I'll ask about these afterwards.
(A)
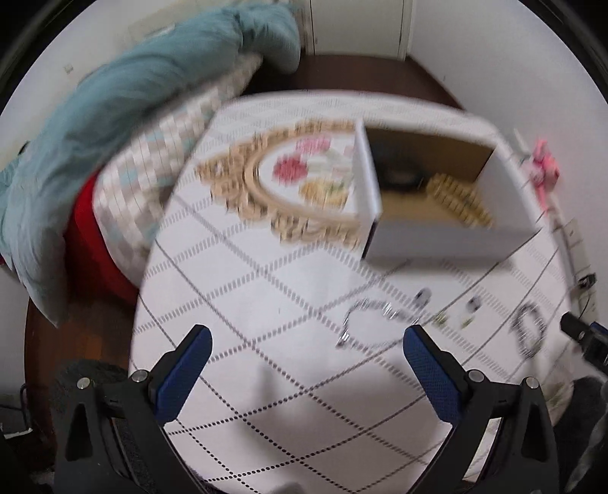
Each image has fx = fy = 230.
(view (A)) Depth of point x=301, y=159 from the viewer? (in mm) About 270 millimetres
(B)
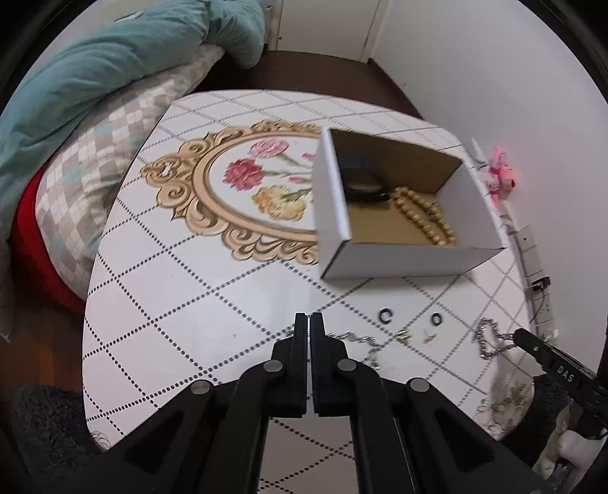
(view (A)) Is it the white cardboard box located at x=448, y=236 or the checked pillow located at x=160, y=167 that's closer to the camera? The white cardboard box
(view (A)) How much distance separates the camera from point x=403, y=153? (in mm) About 201 millimetres
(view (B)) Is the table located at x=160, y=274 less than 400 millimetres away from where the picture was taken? Yes
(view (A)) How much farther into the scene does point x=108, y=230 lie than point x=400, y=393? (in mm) About 84 millimetres
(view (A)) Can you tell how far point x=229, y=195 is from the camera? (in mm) About 253 millimetres
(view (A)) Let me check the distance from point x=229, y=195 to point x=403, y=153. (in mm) About 196 millimetres
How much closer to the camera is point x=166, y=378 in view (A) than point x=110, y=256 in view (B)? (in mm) 108 millimetres
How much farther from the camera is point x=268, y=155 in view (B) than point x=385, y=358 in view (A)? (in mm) 78 millimetres
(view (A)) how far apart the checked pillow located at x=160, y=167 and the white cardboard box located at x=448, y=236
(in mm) About 377 millimetres
